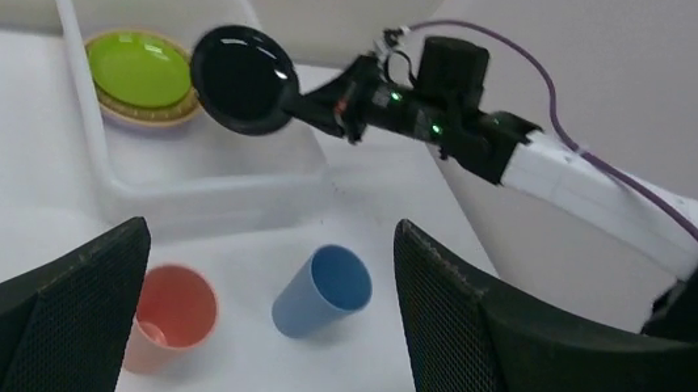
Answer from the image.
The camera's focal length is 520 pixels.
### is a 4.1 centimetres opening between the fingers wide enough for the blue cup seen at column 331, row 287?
no

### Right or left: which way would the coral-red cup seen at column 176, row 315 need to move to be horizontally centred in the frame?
right

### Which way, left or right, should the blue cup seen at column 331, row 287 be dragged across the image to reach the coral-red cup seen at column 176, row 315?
left

